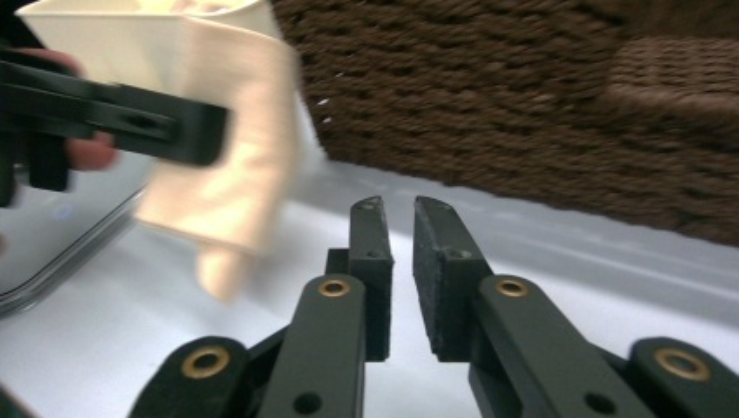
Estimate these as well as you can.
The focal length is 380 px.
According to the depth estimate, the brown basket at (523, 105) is 0.157 m from the camera.
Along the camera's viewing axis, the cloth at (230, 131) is 0.143 m out.
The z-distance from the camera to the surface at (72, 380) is 0.157 m.
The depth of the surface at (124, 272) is 0.197 m.
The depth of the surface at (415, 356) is 0.143 m.
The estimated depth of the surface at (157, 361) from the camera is 0.157 m.
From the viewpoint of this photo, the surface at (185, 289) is 0.183 m away.
